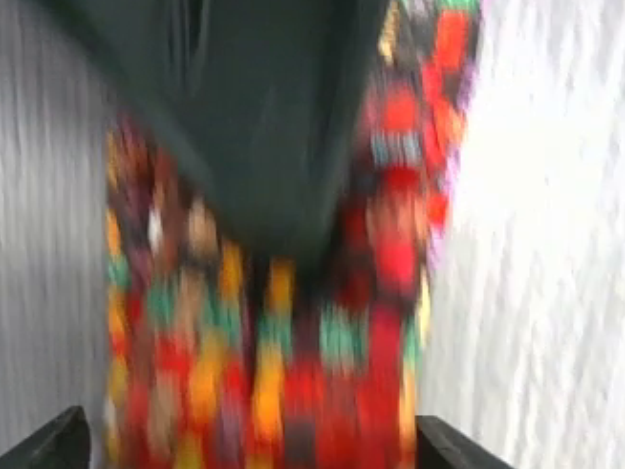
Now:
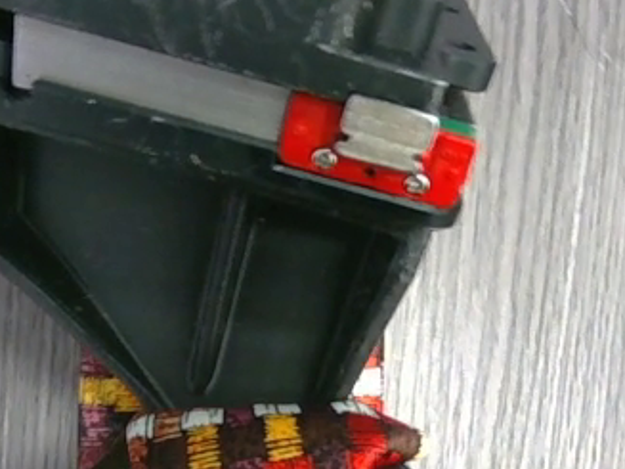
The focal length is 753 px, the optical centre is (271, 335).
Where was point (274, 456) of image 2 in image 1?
moved
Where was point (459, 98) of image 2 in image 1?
moved
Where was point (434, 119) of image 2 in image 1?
moved
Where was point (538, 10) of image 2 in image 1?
out of view
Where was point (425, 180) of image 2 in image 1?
moved
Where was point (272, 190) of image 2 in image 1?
moved
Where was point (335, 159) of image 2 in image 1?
moved
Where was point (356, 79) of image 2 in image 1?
moved
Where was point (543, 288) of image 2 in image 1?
out of view
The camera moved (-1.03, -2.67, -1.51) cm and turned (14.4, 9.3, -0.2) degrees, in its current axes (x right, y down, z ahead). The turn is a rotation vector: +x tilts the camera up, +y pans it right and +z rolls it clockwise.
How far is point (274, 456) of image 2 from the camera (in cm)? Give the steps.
In image 1: it moved, so can't triangulate
Estimated depth ≈ 11.0 cm
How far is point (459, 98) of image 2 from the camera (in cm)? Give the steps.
In image 1: it moved, so can't triangulate
Estimated depth ≈ 8.1 cm
